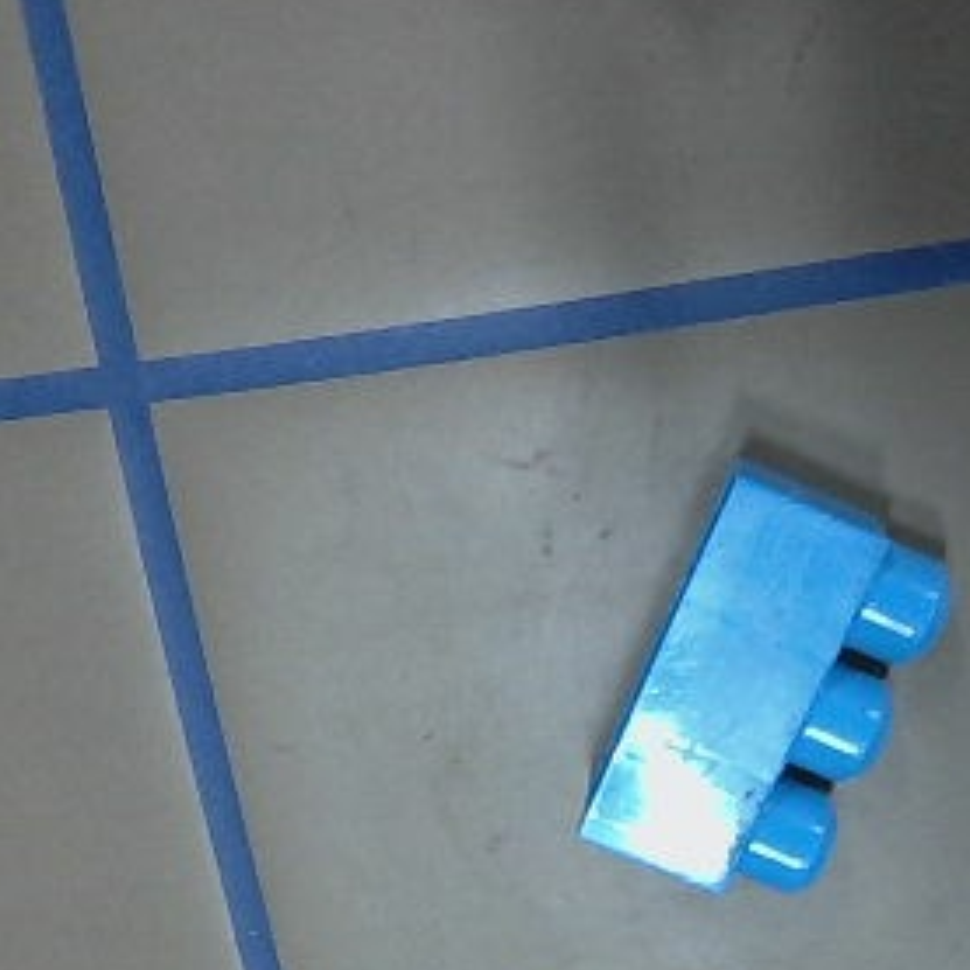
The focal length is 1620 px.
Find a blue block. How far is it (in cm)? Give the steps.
Position in the image: (796, 579)
Endpoints: (689, 881), (854, 514)
Span in pixels = sqrt((854 - 689)**2 + (881 - 514)**2) = 402 px
Physical span ~ 9.4 cm
Depth = focal length * physical span / span in pixels = 1620 * 9.4 / 402 = 37.9 cm
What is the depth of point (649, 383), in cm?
38.5
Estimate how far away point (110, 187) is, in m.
0.380
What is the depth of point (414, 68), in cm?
37.0
